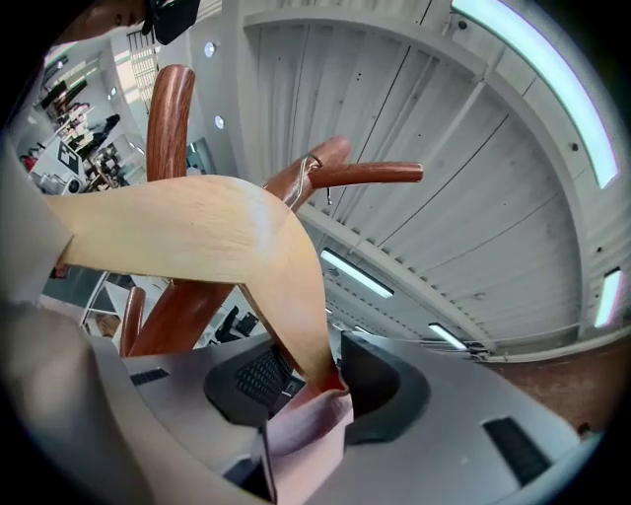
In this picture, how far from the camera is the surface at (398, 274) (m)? Roughly 1.789 m
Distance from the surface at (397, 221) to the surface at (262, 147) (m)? Roughly 1.830 m
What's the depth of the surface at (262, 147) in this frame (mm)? Roughly 1570 mm
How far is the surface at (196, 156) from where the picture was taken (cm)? Roughly 551.2 cm
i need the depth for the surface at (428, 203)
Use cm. Roughly 109.5 cm
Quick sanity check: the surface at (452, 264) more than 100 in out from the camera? No
